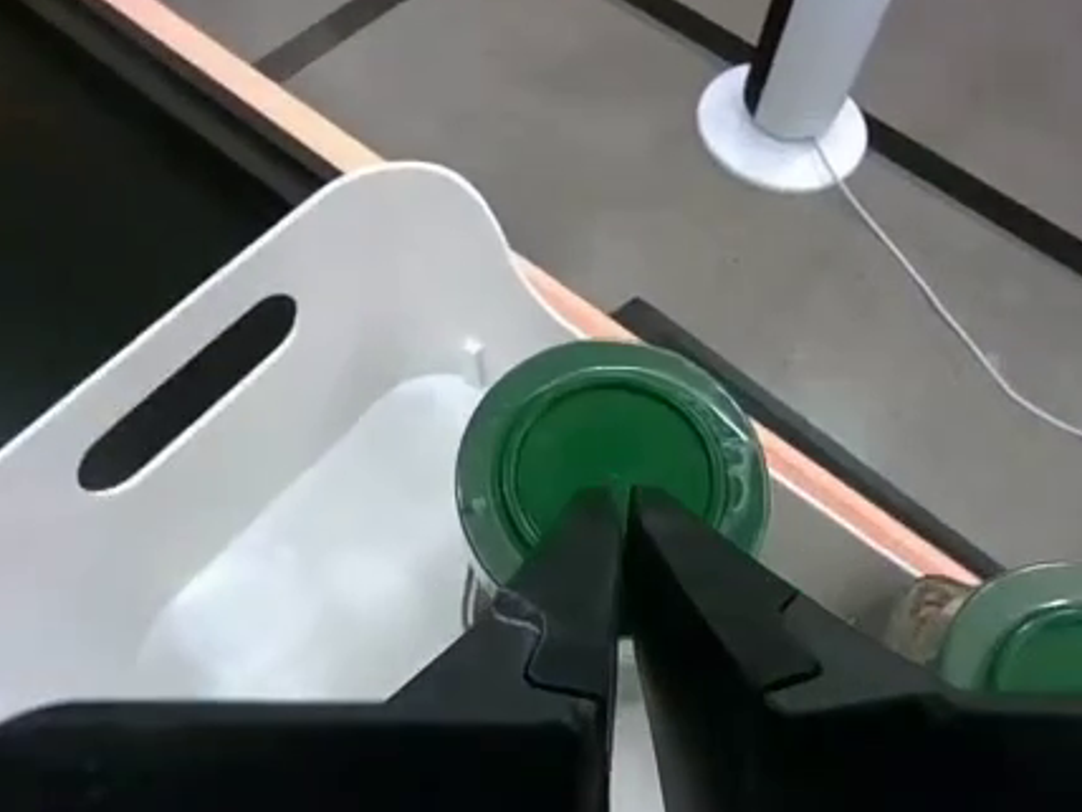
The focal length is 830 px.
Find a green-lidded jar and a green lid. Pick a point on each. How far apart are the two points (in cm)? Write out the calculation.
Green-lidded jar: at (602, 413), depth ≈ 11.9 cm
Green lid: at (1063, 626), depth ≈ 11.0 cm
Offset across the image ≈ 6.8 cm
Depth offset = 11.9 - 11.0 = 0.9 cm
Total distance = √(offset across the image² + depth offset²) = √(6.8² + 0.9²) = 6.9 cm
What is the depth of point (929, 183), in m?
1.40
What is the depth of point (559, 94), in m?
1.45
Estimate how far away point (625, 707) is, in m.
0.20
